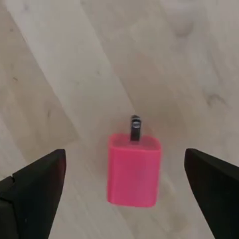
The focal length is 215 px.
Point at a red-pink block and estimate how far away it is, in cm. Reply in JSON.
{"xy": [134, 170], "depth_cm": 12.8}
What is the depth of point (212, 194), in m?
0.082
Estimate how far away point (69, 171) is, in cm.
17.2
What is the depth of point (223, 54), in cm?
14.6
